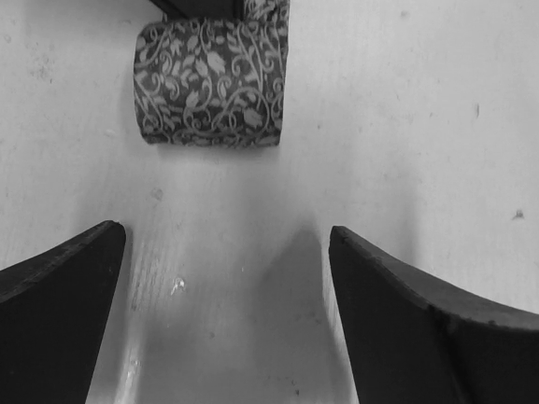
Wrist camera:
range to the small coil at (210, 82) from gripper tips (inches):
2.1
